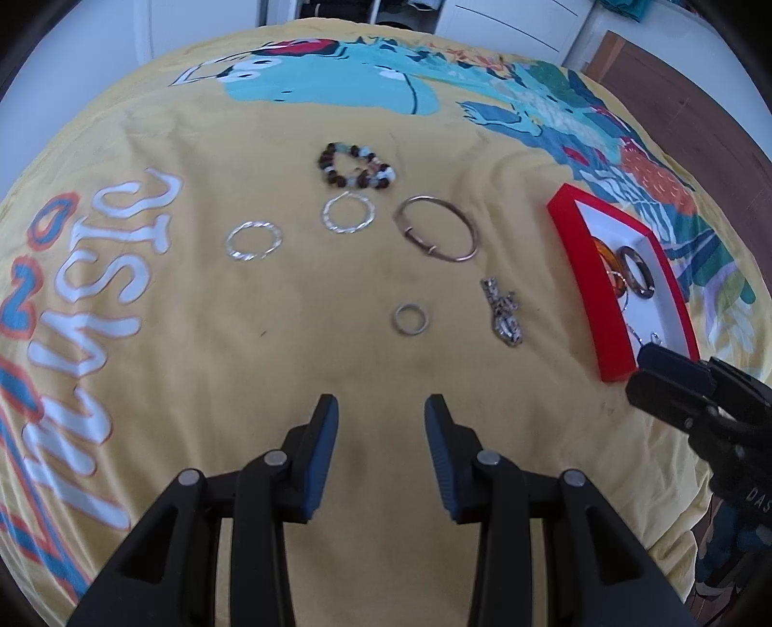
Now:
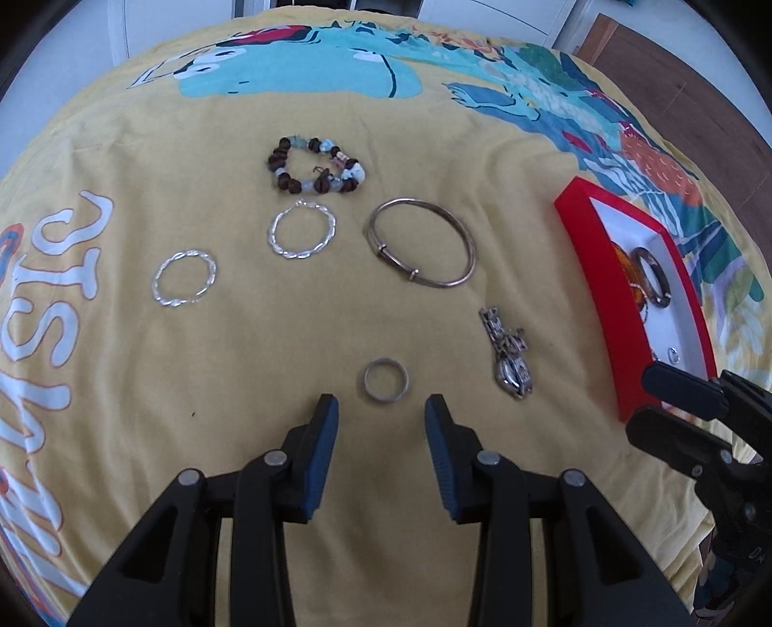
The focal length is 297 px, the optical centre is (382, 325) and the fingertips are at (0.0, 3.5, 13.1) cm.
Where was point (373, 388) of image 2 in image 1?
[402, 323]
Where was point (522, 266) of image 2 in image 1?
[517, 251]
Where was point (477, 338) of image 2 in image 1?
[479, 299]
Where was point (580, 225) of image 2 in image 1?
[567, 223]
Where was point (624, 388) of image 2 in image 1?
[604, 354]
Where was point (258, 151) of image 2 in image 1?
[309, 151]
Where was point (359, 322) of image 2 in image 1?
[391, 281]
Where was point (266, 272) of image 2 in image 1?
[320, 241]
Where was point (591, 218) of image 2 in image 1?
[576, 217]
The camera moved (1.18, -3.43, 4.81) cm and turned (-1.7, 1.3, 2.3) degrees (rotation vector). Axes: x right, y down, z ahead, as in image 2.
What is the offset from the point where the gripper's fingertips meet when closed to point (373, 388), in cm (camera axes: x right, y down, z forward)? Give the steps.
In image 1: (402, 323)
Lens distortion: small
Corrected for the turn = (402, 323) rotated by (1.7, -1.3, -2.3) degrees = (395, 314)
Parallax in y = 314 - 388 = -74 px
Pixels from centre = 314 - 325 = -11 px
Depth = (focal length * move down - pixels from centre * move ahead) / parallax = (297 * (-3.43) - (-11) * 4.81) / (-74) = (-1018.71 - (-52.91)) / (-74) = -965.8 / (-74) = 13.1 cm
Right of the camera = (x - centre x) * depth / focal length = (373 - 382) * 13.1 / 297 = -0.4 cm
Down from the camera = (y - centre y) * depth / focal length = (388 - 325) * 13.1 / 297 = 2.8 cm
From the fingertips = (right, down, depth) - fingertips = (-0.4, 2.8, 13.1) - (0.0, 3.5, 13.1) = (-0.4, -0.7, 0.0) cm
Would closing now pinch that exact spot? yes
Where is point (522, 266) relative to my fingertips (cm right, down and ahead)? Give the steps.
In image 1: (517, 251)
Lens distortion: too large to triangulate
Depth: about 18.2 cm
Right of the camera: about 9.5 cm
Down from the camera: about -3.9 cm
From the fingertips = (right, down, depth) - fingertips = (9.5, -3.9, 18.2) - (0.0, 3.5, 13.1) = (9.5, -7.4, 5.1) cm
Would closing now pinch that exact spot? no
